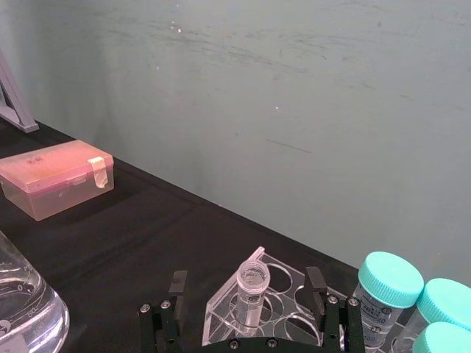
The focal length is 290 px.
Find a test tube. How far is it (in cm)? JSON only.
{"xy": [252, 272], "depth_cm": 16.3}
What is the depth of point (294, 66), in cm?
64.8
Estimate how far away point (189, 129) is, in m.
0.874
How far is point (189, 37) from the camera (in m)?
0.756
